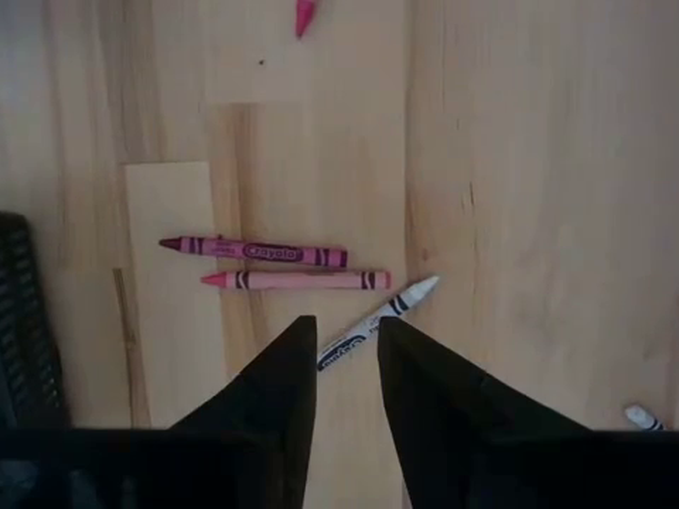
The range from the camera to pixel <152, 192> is twenty-two centimetres.
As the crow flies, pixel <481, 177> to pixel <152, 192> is sixteen centimetres.
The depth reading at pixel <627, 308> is twenty-three centimetres.
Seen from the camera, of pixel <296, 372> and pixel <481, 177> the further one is pixel <481, 177>.
